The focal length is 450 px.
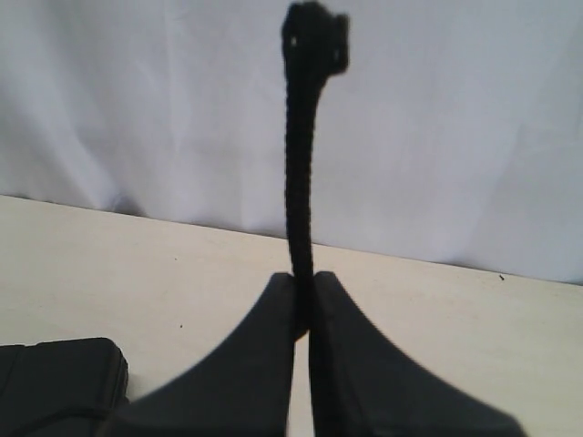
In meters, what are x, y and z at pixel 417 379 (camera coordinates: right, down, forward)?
(0.019, 0.027, 0.068)

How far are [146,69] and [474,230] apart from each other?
0.386 metres

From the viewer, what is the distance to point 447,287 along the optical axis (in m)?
0.505

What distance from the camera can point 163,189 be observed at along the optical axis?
0.562m

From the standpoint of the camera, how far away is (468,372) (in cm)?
42.4

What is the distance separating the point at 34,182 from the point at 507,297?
0.599 m

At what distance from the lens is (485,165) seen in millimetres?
441

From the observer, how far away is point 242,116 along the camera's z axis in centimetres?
46.7

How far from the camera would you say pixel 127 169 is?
55.3cm

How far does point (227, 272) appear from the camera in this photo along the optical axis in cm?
52.0

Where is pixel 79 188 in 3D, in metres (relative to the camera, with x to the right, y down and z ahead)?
(-0.274, -0.014, 0.587)

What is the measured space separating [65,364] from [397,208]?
1.143 ft

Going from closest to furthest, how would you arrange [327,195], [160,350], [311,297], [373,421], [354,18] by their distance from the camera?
1. [373,421]
2. [311,297]
3. [354,18]
4. [160,350]
5. [327,195]

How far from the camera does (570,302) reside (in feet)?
1.611

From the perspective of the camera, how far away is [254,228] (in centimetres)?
57.2

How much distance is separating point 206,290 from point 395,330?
20.7 centimetres

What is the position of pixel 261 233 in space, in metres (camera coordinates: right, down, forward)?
(-0.037, 0.043, 0.575)

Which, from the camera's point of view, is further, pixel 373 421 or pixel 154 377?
pixel 154 377

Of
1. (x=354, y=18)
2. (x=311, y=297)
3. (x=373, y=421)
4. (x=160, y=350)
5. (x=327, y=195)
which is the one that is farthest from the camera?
(x=327, y=195)

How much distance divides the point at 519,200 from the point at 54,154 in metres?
0.535

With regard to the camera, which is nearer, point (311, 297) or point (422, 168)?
point (311, 297)

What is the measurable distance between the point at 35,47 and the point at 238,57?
215 mm

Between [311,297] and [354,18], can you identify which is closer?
[311,297]
